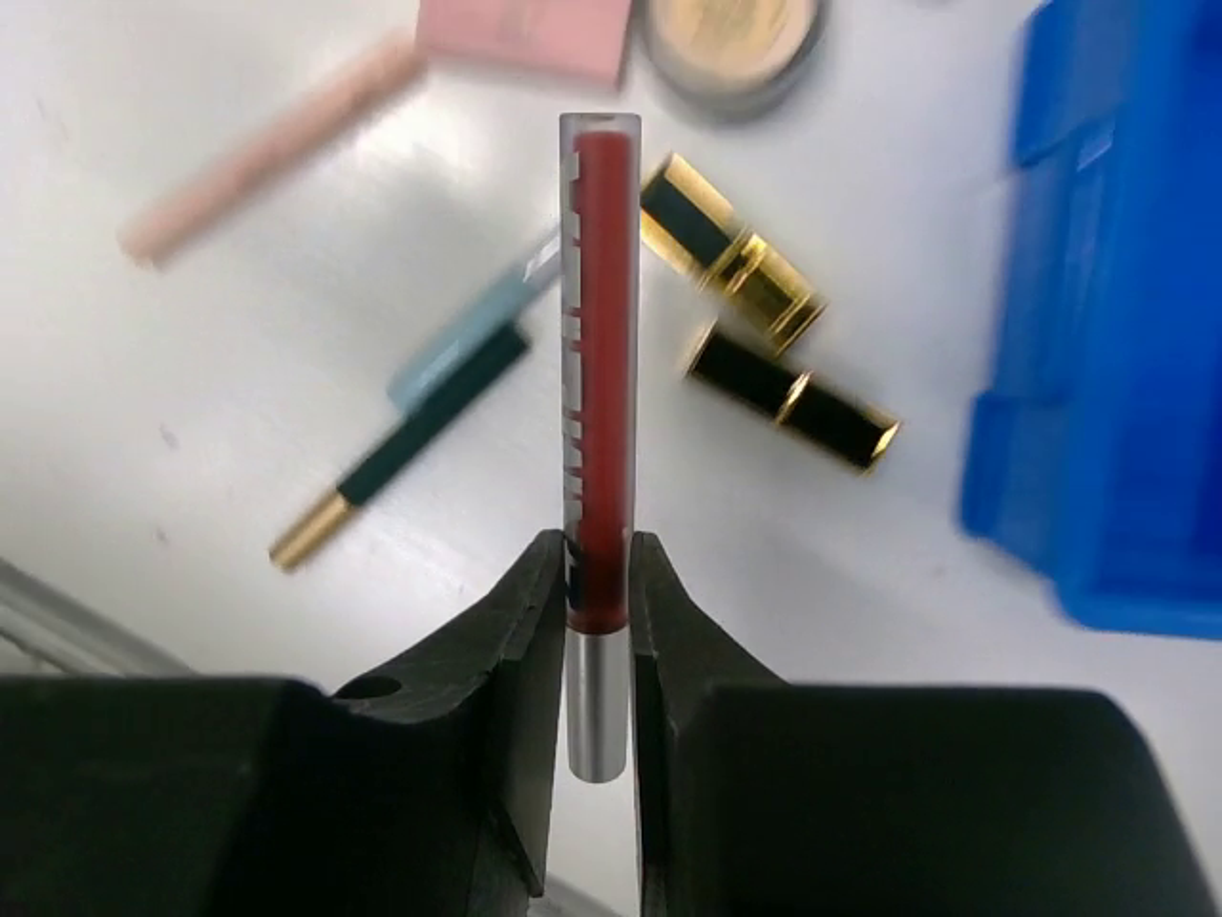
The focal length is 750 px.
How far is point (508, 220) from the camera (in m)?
0.275
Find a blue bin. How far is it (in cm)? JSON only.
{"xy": [1093, 478], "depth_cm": 19.8}
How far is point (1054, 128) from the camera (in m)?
0.232
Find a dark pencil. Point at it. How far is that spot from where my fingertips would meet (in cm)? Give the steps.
Where the fingertips would meet: pixel (598, 549), depth ≈ 14.9 cm
Dark pencil: pixel (506, 344), depth ≈ 27.6 cm
Forward = object depth − fingertip depth = 27.6 − 14.9 = 12.7 cm
Right of the fingertips ≈ -3.9 cm
Down from the fingertips ≈ -5.9 cm
Straight-line distance = √(forward² + right² + down²) = √(12.7² + (-3.9)² + (-5.9)²) = 14.5 cm
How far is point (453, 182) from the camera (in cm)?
27.4
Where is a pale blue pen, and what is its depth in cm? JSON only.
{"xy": [524, 281], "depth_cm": 27.6}
